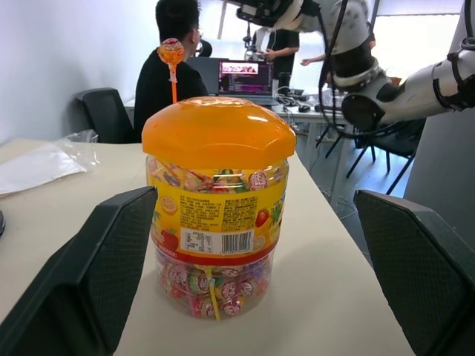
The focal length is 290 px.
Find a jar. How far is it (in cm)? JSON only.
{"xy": [218, 151], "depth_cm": 21.8}
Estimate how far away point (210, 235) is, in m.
0.240
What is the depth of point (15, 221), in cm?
42.1
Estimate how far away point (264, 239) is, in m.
0.259
